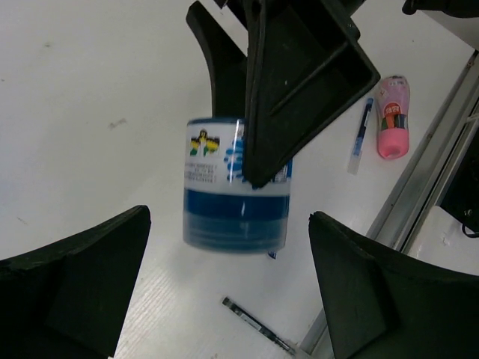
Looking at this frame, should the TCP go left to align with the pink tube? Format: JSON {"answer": false}
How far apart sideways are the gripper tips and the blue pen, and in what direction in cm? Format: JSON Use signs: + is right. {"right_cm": 19.7}
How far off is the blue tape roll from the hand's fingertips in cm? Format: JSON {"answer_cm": 1.5}
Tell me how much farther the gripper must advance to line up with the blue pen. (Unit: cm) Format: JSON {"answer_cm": 27.7}
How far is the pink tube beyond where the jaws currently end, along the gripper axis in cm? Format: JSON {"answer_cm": 28.5}
